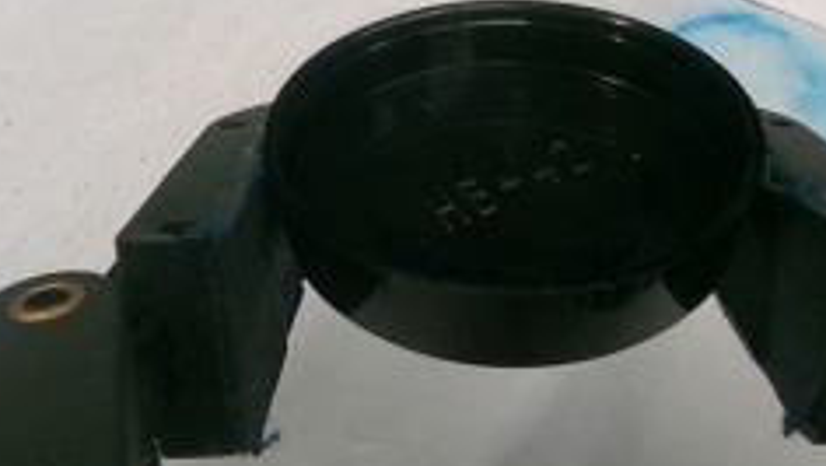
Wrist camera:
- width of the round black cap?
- ~57 mm
